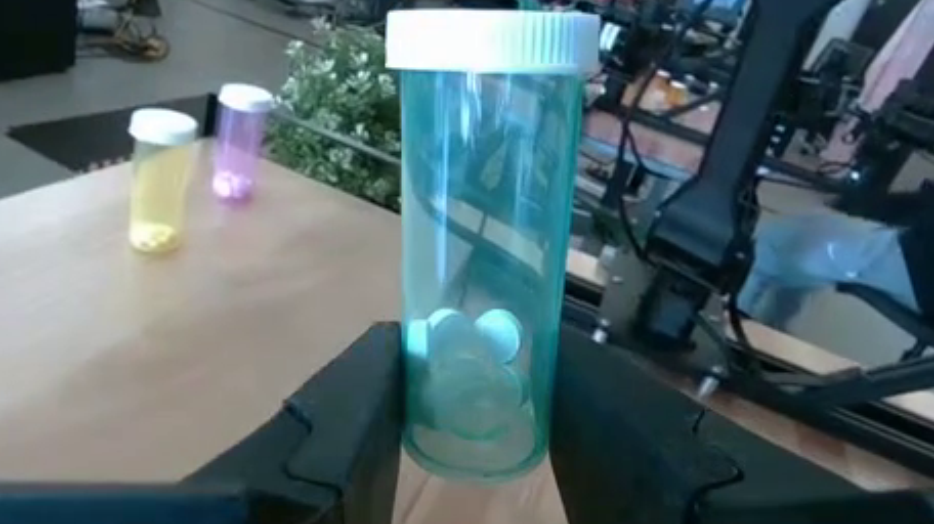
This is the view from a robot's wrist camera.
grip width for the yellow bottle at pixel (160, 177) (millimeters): 24
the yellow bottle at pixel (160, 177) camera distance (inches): 12
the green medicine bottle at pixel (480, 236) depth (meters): 0.09
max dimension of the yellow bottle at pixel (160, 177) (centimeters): 7
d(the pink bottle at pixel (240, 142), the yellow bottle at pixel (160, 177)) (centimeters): 7
